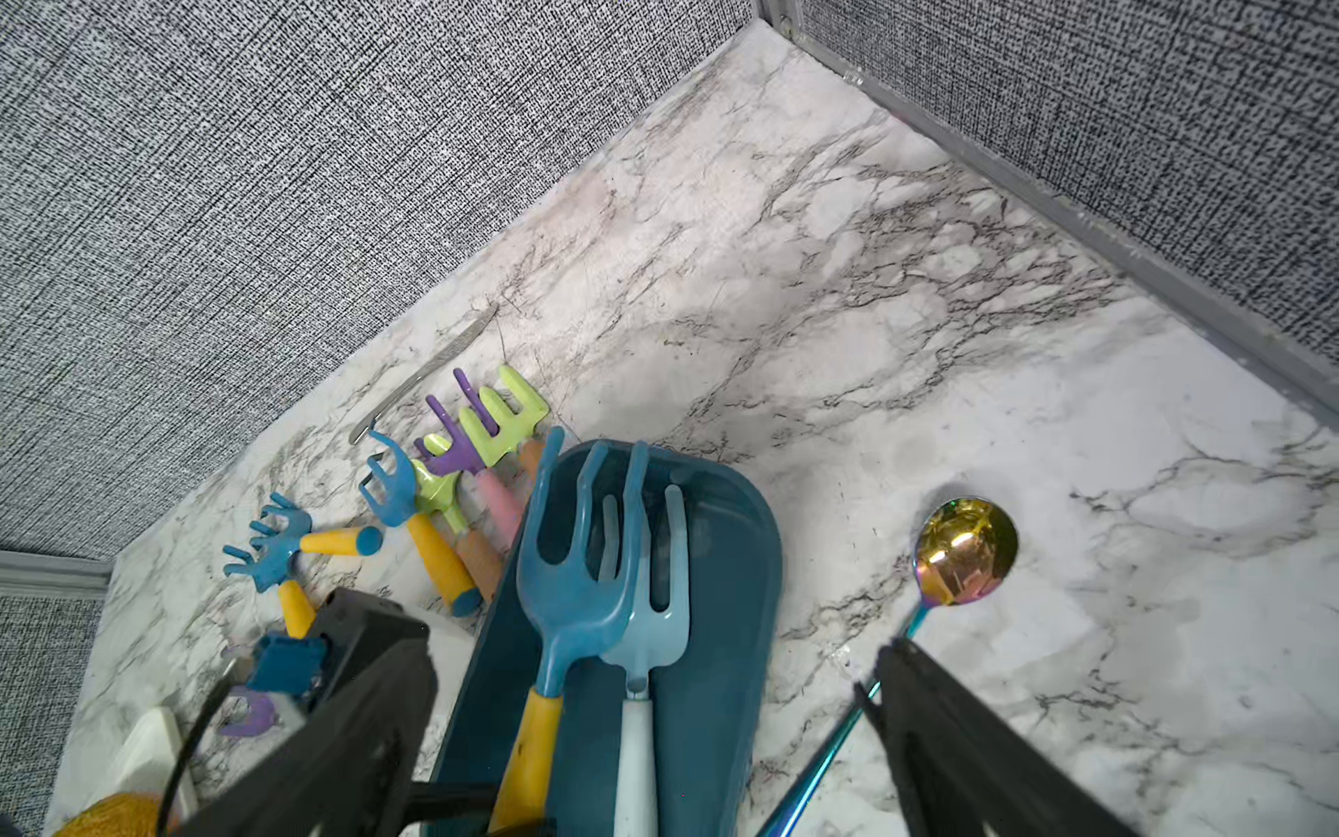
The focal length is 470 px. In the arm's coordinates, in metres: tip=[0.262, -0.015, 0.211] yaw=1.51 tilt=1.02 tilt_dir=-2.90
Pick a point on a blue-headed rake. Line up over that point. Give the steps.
Blue-headed rake: at (579, 580)
Spot straight below the gripper: (814, 674)
Gap right in the picture ~ -0.104 m
Gap up in the picture ~ 0.040 m
Picture right, in the arm's axes = (cos(yaw), sin(yaw)) = (cos(1.51), sin(1.51)) = (0.061, 0.998)
Picture up, in the arm's axes = (-sin(yaw), cos(yaw)) = (-0.998, 0.061)
Move = gap right * picture right + gap up * picture up = -0.104 * (0.061, 0.998) + 0.040 * (-0.998, 0.061) = (-0.046, -0.101) m
Target = tip + move = (0.262, -0.015) + (-0.046, -0.101) = (0.216, -0.116) m
Length of the move = sqrt((-0.046)**2 + (-0.101)**2) = 0.111 m
Lined up before the move (within 0.02 m)? 0.111 >= 0.02, so no
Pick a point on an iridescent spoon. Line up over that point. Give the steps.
Iridescent spoon: at (963, 552)
Spot straight below the gripper: (814, 674)
Gap right in the picture ~ 0.081 m
Gap up in the picture ~ 0.049 m
Picture right, in the arm's axes = (cos(yaw), sin(yaw)) = (cos(1.51), sin(1.51)) = (0.061, 0.998)
Picture up, in the arm's axes = (-sin(yaw), cos(yaw)) = (-0.998, 0.061)
Move = gap right * picture right + gap up * picture up = 0.081 * (0.061, 0.998) + 0.049 * (-0.998, 0.061) = (-0.044, 0.084) m
Target = tip + move = (0.262, -0.015) + (-0.044, 0.084) = (0.218, 0.069) m
Length of the move = sqrt((-0.044)**2 + 0.084**2) = 0.095 m
Lined up before the move (within 0.02 m)? 0.095 >= 0.02, so no
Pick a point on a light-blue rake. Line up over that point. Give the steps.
Light-blue rake: at (648, 623)
Spot straight below the gripper: (814, 674)
Gap right in the picture ~ -0.096 m
Gap up in the picture ~ 0.025 m
Picture right, in the arm's axes = (cos(yaw), sin(yaw)) = (cos(1.51), sin(1.51)) = (0.061, 0.998)
Picture up, in the arm's axes = (-sin(yaw), cos(yaw)) = (-0.998, 0.061)
Move = gap right * picture right + gap up * picture up = -0.096 * (0.061, 0.998) + 0.025 * (-0.998, 0.061) = (-0.031, -0.094) m
Target = tip + move = (0.262, -0.015) + (-0.031, -0.094) = (0.231, -0.109) m
Length of the move = sqrt((-0.031)**2 + (-0.094)**2) = 0.099 m
Lined up before the move (within 0.02 m)? 0.099 >= 0.02, so no
